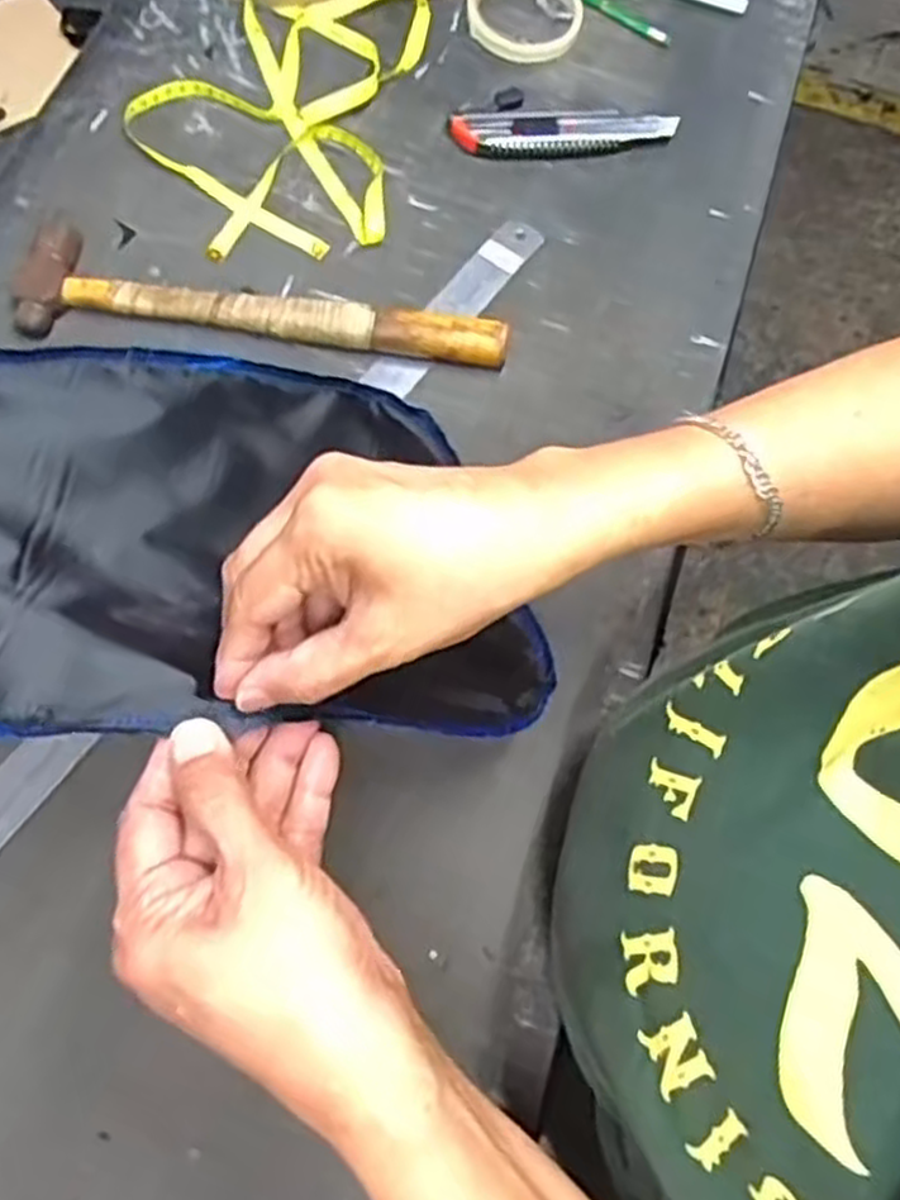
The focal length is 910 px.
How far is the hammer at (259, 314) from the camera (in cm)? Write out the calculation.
Edges: (13, 288), (505, 323)
Actual size parallel to the image plane ≈ 31.3 cm
Apparent size = √((505 - 13)² + (323 - 288)²) = 493 px
Distance = focal length × actual size / apparent size = 910 × 31.3 / 493 = 57.8 cm
